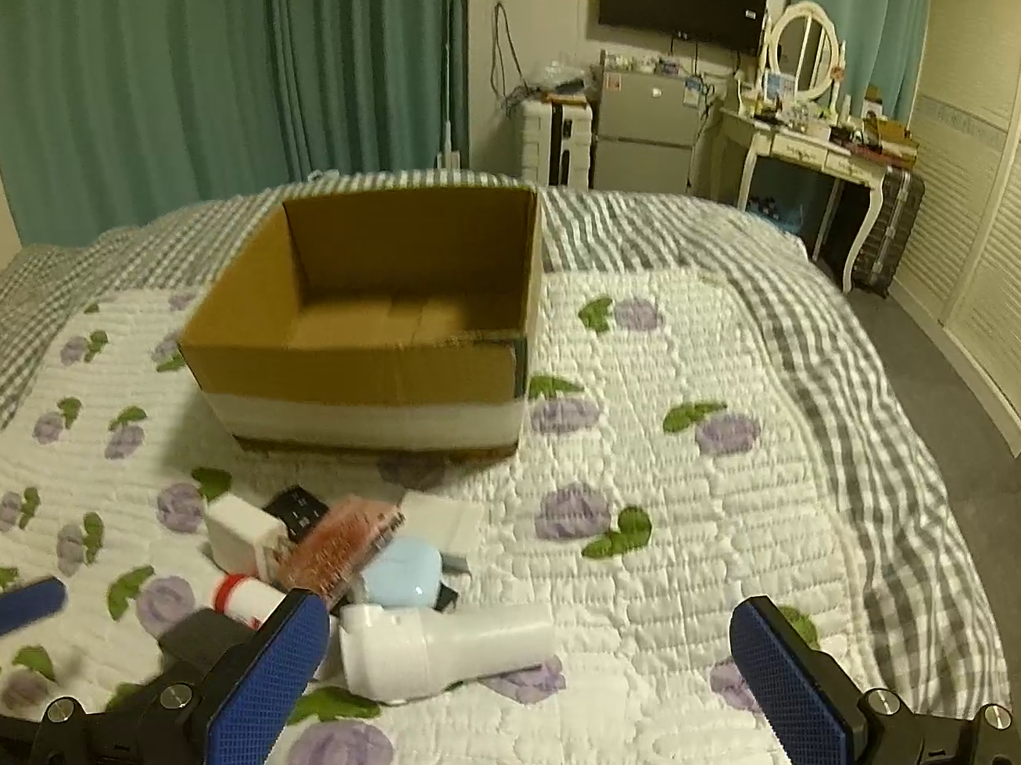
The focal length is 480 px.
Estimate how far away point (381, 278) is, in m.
0.403
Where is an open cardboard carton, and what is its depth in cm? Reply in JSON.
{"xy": [369, 369], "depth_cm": 24.3}
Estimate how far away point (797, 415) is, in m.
0.300
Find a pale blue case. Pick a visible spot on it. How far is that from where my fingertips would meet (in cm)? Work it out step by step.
Where the fingertips would meet: at (536, 588), depth ≈ 12.9 cm
Pale blue case: at (404, 576), depth ≈ 23.7 cm
Forward = object depth - fingertip depth = 23.7 - 12.9 = 10.8 cm
Right of the fingertips ≈ -6.6 cm
Down from the fingertips ≈ 2.6 cm
Straight-line distance = sqrt(forward^2 + right^2 + down^2) = sqrt(10.8^2 + (-6.6)^2 + 2.6^2) = 12.9 cm
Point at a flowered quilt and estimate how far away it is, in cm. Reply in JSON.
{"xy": [689, 494], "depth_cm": 28.7}
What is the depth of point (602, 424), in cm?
34.2
